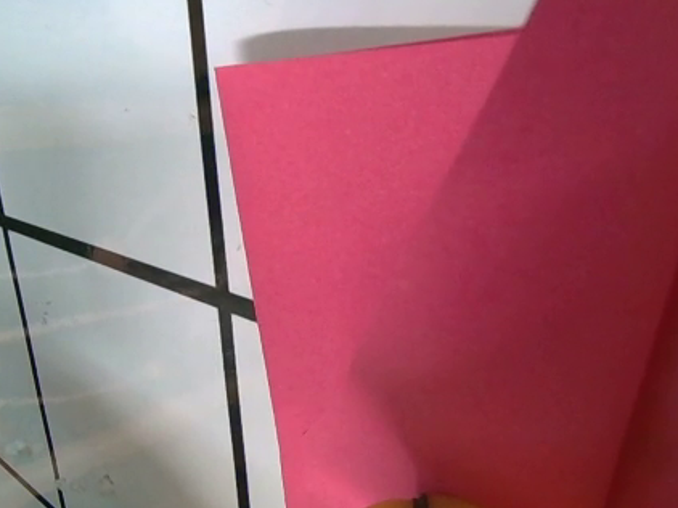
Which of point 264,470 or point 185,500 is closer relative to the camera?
point 264,470

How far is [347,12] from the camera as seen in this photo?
8.2 cm

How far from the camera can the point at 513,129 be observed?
0.220ft

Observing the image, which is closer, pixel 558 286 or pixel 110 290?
pixel 558 286

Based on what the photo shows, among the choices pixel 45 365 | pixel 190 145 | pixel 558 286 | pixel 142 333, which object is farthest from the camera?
pixel 45 365

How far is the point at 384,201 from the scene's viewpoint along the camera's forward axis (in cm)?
8.2

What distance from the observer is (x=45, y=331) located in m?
0.183

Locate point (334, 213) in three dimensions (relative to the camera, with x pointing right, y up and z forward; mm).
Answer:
(0, 6, 89)

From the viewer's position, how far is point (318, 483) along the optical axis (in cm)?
10.6

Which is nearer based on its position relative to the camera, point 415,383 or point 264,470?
point 415,383

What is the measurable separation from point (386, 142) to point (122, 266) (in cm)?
8.1

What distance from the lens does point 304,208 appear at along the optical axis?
0.307 ft

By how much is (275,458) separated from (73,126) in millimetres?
82

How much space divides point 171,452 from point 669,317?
0.118 metres

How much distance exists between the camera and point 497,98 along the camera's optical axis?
68mm

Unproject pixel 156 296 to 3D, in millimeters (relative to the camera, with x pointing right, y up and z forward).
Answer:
(-37, -9, 134)

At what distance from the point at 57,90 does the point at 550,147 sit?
0.380ft

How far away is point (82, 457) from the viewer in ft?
0.612

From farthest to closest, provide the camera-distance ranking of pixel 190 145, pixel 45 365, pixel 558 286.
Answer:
pixel 45 365 → pixel 190 145 → pixel 558 286

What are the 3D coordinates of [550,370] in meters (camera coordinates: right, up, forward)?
(0.024, -0.013, 0.070)

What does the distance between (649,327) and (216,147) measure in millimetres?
74

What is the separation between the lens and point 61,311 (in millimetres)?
171
